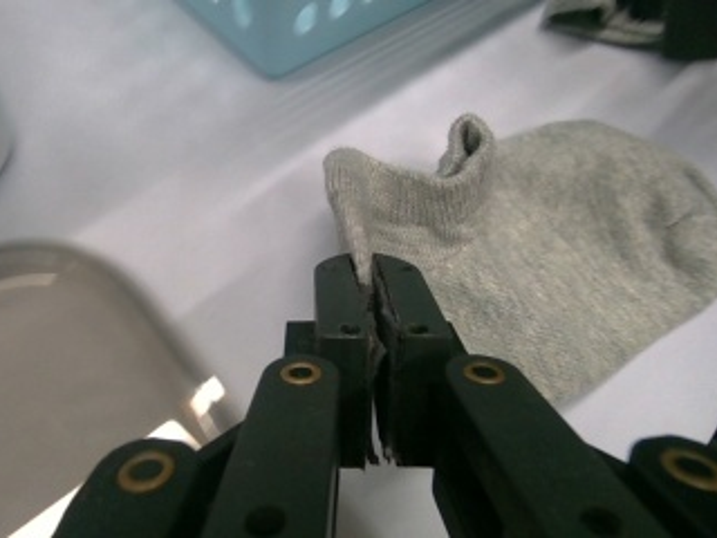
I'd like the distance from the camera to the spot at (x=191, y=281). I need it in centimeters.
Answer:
12.9 cm
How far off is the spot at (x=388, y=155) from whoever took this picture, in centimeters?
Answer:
16.2 cm
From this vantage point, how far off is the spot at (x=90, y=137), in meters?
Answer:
0.144 m
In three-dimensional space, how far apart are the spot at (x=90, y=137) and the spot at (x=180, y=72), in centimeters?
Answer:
3.9 cm
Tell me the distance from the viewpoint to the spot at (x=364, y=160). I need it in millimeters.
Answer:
120 mm
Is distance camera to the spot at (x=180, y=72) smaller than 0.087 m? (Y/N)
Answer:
N
